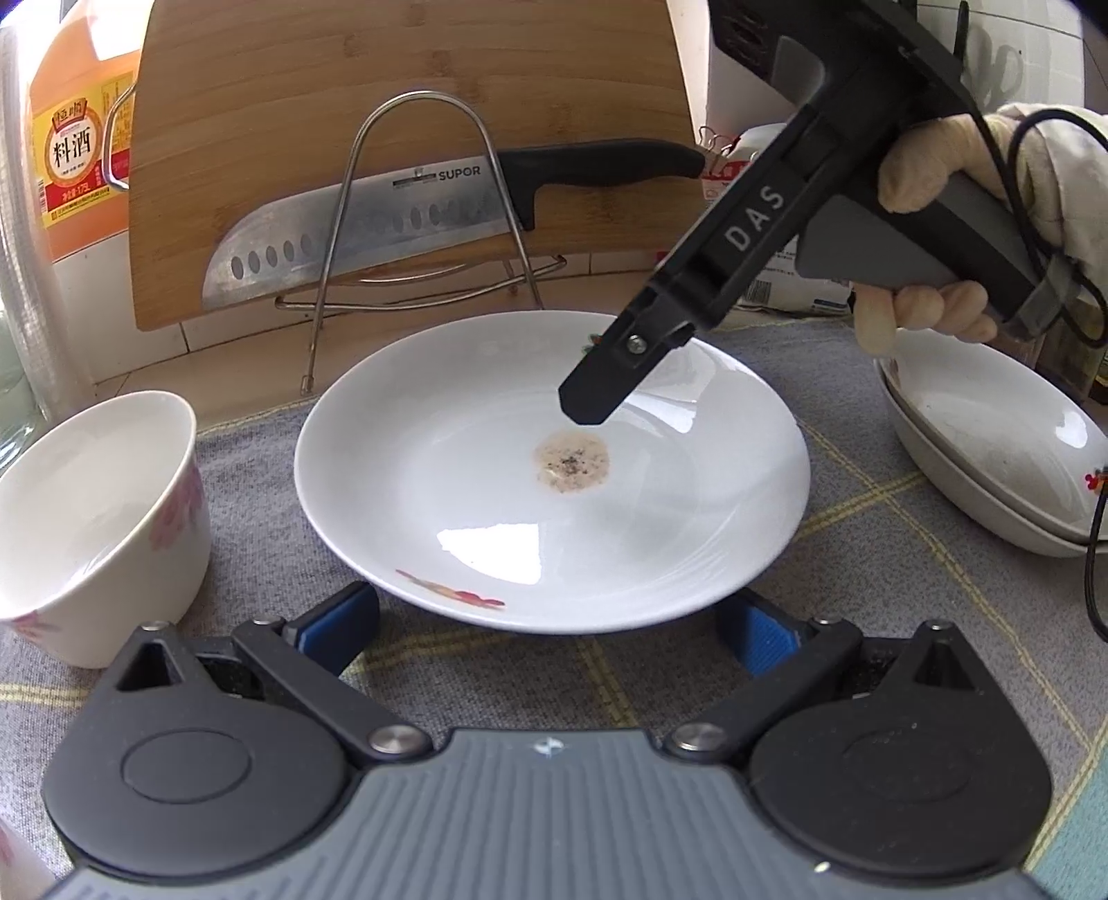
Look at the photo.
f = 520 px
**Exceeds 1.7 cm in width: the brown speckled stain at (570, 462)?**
yep

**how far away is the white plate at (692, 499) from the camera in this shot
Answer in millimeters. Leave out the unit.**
181

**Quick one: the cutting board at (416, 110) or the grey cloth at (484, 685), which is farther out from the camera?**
cutting board

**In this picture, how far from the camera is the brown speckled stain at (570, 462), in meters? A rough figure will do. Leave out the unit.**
0.20

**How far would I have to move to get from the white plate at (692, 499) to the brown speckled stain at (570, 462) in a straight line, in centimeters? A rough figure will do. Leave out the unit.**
5

